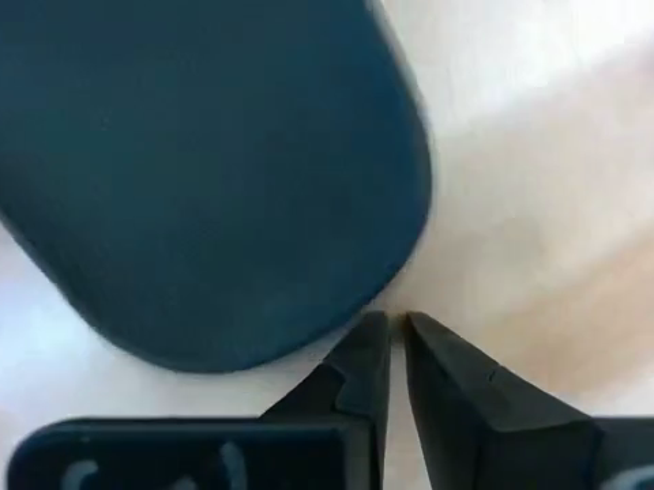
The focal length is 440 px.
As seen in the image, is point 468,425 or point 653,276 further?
point 653,276

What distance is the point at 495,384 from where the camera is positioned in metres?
0.065

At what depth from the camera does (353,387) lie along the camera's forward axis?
0.065 m

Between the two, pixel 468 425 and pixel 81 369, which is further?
pixel 81 369

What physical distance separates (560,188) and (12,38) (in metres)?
0.116

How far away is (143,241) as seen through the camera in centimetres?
9.9

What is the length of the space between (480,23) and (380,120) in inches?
1.13

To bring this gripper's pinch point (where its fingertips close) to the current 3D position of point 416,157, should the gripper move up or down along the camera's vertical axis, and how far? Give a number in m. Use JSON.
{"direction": "up", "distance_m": 0.039}

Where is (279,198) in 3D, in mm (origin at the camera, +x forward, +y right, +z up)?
(97, -10, 10)

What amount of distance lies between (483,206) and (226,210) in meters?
0.056

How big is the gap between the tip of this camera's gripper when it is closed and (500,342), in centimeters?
2.5

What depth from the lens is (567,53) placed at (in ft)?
0.296

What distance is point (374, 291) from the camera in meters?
0.100

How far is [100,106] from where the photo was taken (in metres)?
0.093

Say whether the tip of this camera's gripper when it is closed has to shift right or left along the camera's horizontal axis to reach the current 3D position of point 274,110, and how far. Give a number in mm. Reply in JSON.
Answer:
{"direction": "left", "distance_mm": 28}

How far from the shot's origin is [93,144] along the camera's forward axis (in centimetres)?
9.4

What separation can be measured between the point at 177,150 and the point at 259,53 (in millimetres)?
26

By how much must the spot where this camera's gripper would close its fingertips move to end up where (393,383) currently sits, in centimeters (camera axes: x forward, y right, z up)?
(-0.6, -0.2, -1.2)

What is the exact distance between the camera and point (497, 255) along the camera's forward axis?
9.6cm

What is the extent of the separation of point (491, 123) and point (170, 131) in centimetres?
6.8

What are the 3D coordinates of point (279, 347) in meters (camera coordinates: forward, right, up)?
(0.103, -0.011, -0.024)

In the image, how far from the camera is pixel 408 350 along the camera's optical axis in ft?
0.299

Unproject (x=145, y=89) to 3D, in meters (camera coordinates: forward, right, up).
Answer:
(0.093, -0.037, 0.032)

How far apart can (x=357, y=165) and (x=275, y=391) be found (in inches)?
2.26

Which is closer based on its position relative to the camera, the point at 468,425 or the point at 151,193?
the point at 468,425
